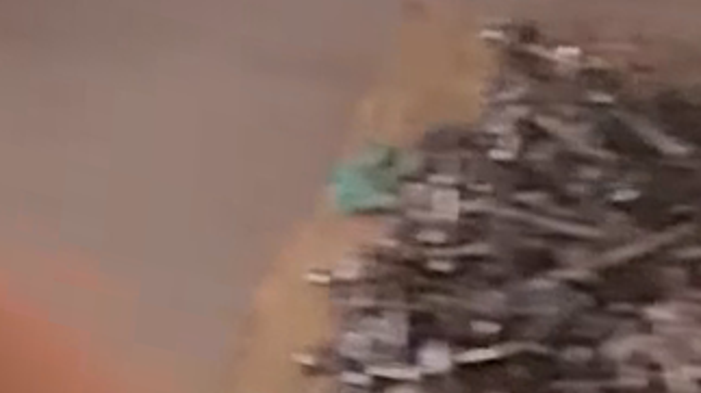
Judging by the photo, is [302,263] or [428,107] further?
[428,107]

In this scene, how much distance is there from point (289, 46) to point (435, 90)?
0.274 meters

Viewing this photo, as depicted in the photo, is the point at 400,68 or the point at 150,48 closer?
the point at 400,68

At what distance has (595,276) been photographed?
4.974 feet

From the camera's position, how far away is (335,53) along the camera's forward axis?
208.3cm

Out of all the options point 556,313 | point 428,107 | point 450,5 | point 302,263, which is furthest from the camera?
point 450,5

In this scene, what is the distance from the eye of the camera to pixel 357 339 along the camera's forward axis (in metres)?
1.536

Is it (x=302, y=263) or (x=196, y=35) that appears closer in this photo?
(x=302, y=263)

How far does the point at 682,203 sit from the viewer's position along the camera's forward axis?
1.723 m

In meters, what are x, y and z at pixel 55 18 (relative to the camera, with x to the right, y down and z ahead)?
(-0.393, -0.238, 2.174)

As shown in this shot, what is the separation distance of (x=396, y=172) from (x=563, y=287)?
12.90 inches

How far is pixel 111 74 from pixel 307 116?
0.277m

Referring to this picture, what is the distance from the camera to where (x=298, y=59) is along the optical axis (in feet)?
6.897

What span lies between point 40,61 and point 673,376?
1085 mm

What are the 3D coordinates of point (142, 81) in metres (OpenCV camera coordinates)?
(-0.275, -0.153, 2.149)

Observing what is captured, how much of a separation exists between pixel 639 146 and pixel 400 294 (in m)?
0.311

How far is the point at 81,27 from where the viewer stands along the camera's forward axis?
7.134ft

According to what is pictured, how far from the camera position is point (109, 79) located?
2.159 metres

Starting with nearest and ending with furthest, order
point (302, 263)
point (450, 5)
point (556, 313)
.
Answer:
point (556, 313), point (302, 263), point (450, 5)

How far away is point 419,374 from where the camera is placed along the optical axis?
58.78 inches

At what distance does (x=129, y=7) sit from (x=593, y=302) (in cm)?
93.1

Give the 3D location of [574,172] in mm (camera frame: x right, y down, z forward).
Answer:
(235, -25, 1678)

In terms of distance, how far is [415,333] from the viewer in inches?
60.59
